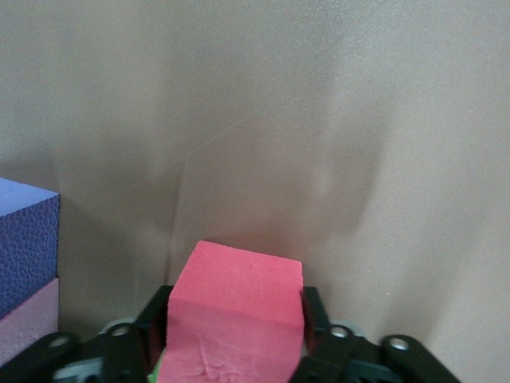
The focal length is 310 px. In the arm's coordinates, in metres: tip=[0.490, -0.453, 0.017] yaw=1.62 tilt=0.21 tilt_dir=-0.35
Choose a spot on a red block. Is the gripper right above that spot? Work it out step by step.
Red block: at (236, 323)
Where the gripper would land: (238, 311)
Gap right in the image ≈ 0.004 m
Gap up in the image ≈ 0.019 m (as if seen from straight overhead; perspective puts the point's pixel below the landing spot)
Image right, in the arm's axes = (cos(yaw), sin(yaw)) = (cos(1.62), sin(1.62)) = (-0.049, 0.999)
Image up, in the arm's axes = (-sin(yaw), cos(yaw)) = (-0.999, -0.049)
Move = gap right × image right + gap up × image up = 0.004 × (-0.049, 0.999) + 0.019 × (-0.999, -0.049) = (-0.019, 0.003) m
New position = tip + move = (0.490, -0.453) + (-0.019, 0.003) = (0.471, -0.450) m
Distance to move = √((-0.019)² + 0.003²) = 0.019 m
Lined up (within 0.02 m)? 0.019 < 0.02, so yes
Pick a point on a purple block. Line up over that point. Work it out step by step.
Purple block: at (30, 321)
Where the gripper would land: (238, 311)
Gap right in the image ≈ -0.126 m
Gap up in the image ≈ -0.015 m
Image right, in the arm's axes = (cos(yaw), sin(yaw)) = (cos(1.62), sin(1.62)) = (-0.049, 0.999)
Image up, in the arm's axes = (-sin(yaw), cos(yaw)) = (-0.999, -0.049)
Move = gap right × image right + gap up × image up = -0.126 × (-0.049, 0.999) + (-0.015) × (-0.999, -0.049) = (0.021, -0.125) m
New position = tip + move = (0.490, -0.453) + (0.021, -0.125) = (0.511, -0.578) m
Distance to move = √(0.021² + (-0.125)²) = 0.127 m
Lined up already (within 0.02 m)? 0.127 ≥ 0.02, so no
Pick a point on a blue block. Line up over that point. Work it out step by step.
Blue block: at (29, 207)
Where the gripper would land: (238, 311)
Gap right in the image ≈ -0.110 m
Gap up in the image ≈ 0.056 m
Image right, in the arm's axes = (cos(yaw), sin(yaw)) = (cos(1.62), sin(1.62)) = (-0.049, 0.999)
Image up, in the arm's axes = (-sin(yaw), cos(yaw)) = (-0.999, -0.049)
Move = gap right × image right + gap up × image up = -0.110 × (-0.049, 0.999) + 0.056 × (-0.999, -0.049) = (-0.051, -0.113) m
New position = tip + move = (0.490, -0.453) + (-0.051, -0.113) = (0.439, -0.566) m
Distance to move = √((-0.051)² + (-0.113)²) = 0.124 m
Lined up already (within 0.02 m)? 0.124 ≥ 0.02, so no
